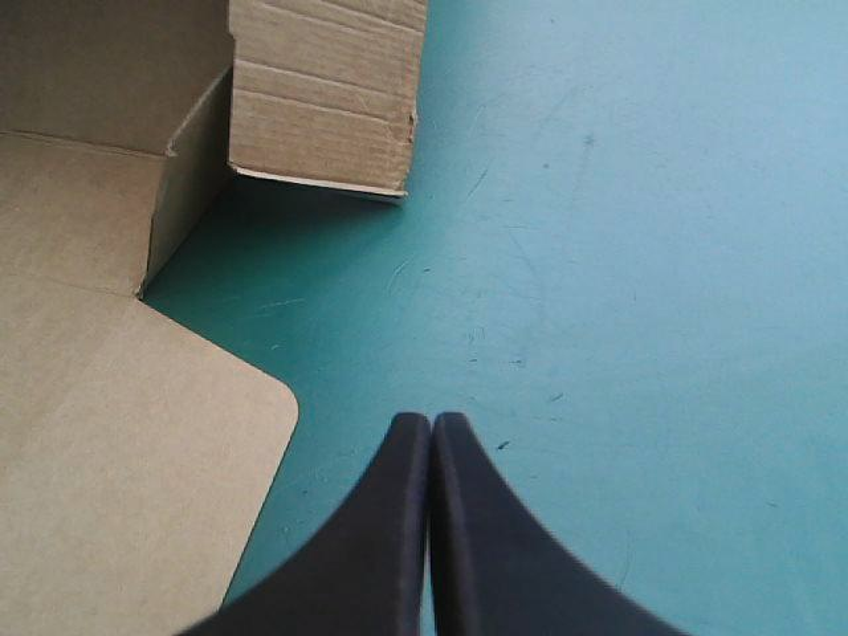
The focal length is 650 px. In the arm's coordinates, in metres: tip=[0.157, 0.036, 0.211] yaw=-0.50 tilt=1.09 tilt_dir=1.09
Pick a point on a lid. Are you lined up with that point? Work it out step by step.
Lid: pixel (118, 451)
Going straight down, the gripper lands: below the picture
Gap right in the picture ≈ -0.126 m
Gap up in the picture ≈ 0.067 m
Picture right, in the arm's axes = (cos(yaw), sin(yaw)) = (cos(-0.50), sin(-0.50)) = (0.878, -0.479)
Picture up, in the arm's axes = (-sin(yaw), cos(yaw)) = (0.479, 0.878)
Move = gap right · picture right + gap up · picture up = -0.126 · (0.878, -0.479) + 0.067 · (0.479, 0.878) = (-0.079, 0.119) m
New position = tip + move = (0.157, 0.036) + (-0.079, 0.119) = (0.078, 0.155) m
Length of the move = √((-0.079)² + 0.119²) = 0.143 m
Lined up (within 0.02 m)? 0.143 ≥ 0.02, so no
